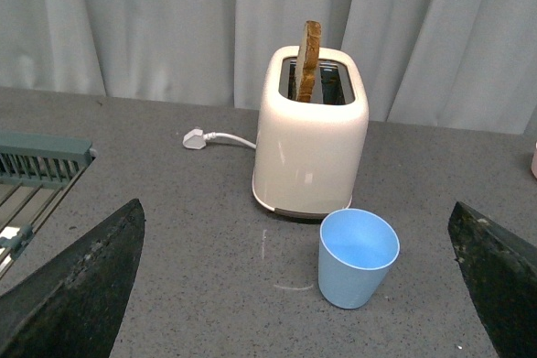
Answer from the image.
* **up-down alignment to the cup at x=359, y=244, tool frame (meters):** down: 0.231
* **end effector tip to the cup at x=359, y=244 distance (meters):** 0.337
